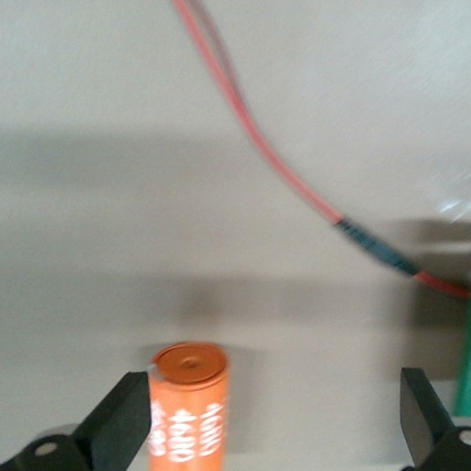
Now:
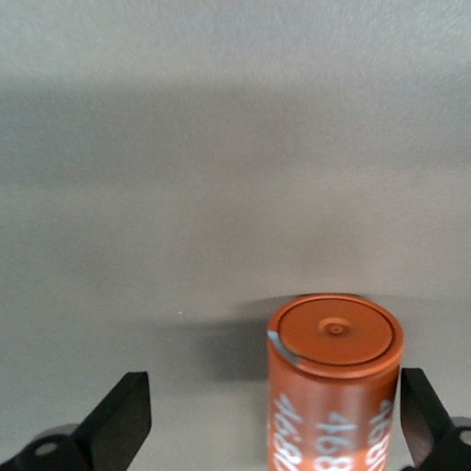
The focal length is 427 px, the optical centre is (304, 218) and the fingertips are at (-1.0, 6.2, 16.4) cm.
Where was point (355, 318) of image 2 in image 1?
[204, 357]
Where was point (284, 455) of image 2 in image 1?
[157, 437]
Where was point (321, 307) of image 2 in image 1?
[186, 351]
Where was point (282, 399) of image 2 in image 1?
[156, 402]
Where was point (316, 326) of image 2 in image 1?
[179, 362]
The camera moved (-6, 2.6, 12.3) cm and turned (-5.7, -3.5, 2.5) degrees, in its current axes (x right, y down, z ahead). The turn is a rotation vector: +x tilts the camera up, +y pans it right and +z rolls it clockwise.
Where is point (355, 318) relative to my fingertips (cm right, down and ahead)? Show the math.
Match in image 1: (204, 357)
Lens distortion: small
Corrected for the turn = (204, 357) rotated by (5.7, 3.5, -2.5) degrees = (238, 313)
Disparity in x = 238 − 355 = -117 px
Pixels from centre = 238 − 304 = -66 px
Depth = (focal length × move right − pixels from centre × move ahead) / disparity = (427 × (-6) − (-66) × 12.3) / (-117) = (-2562 − (-811.8)) / (-117) = -1750.2 / (-117) = 15.0 cm
Right of the camera = (x − centre x) × depth / focal length = (355 − 304) × 15.0 / 427 = 1.8 cm
Down from the camera = (y − centre y) × depth / focal length = (318 − 218) × 15.0 / 427 = 3.5 cm
From the fingertips = (right, down, depth) − fingertips = (1.8, 3.5, 15.0) − (-1.0, 6.2, 16.4) = (2.8, -2.7, -1.4) cm
If I closed now, would that point be between the fingertips? no
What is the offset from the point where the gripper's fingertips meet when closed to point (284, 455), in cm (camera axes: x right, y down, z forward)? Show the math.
Match in image 1: (157, 437)
Lens distortion: small
Corrected for the turn = (157, 437) rotated by (5.7, 3.5, -2.5) degrees = (200, 388)
Disparity in x = 200 − 284 = -84 px
Pixels from centre = 200 − 304 = -104 px
Depth = (focal length × move right − pixels from centre × move ahead) / disparity = (427 × (-6) − (-104) × 12.3) / (-84) = (-2562 − (-1279.2)) / (-84) = -1282.8 / (-84) = 15.3 cm
Right of the camera = (x − centre x) × depth / focal length = (284 − 304) × 15.3 / 427 = -0.7 cm
Down from the camera = (y − centre y) × depth / focal length = (455 − 218) × 15.3 / 427 = 8.5 cm
From the fingertips = (right, down, depth) − fingertips = (-0.7, 8.5, 15.3) − (-1.0, 6.2, 16.4) = (0.3, 2.3, -1.1) cm
If I closed now, would that point be between the fingertips? no
